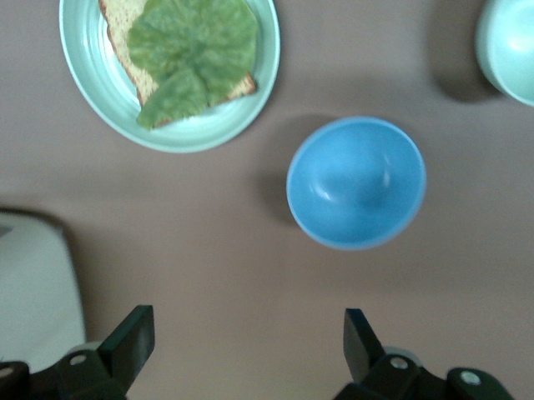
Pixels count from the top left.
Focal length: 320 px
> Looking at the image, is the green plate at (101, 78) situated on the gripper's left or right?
Left.
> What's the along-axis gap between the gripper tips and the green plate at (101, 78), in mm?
Roughly 164 mm.
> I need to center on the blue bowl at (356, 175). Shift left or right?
Right.
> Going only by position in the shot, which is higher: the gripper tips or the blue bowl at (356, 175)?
The blue bowl at (356, 175).
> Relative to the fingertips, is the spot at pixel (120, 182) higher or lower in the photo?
Higher.
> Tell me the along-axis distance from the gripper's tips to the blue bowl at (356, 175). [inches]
Roughly 8.0 in.
